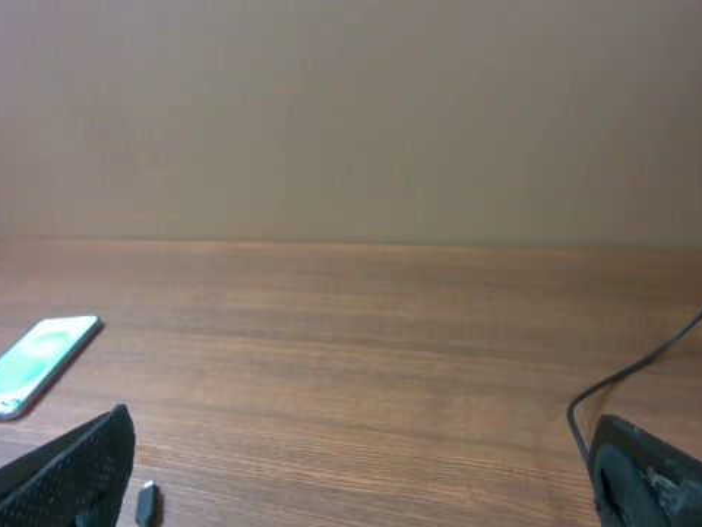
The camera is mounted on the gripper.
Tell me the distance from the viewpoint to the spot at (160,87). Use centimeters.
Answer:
61.6 centimeters.
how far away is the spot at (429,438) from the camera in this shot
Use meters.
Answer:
0.327 meters.
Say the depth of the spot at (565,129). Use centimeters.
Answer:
52.4 centimeters.
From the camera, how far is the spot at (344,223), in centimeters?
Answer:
64.2 centimeters.
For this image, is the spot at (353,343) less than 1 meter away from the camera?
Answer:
Yep.
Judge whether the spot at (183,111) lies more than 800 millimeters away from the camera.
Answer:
Nope.
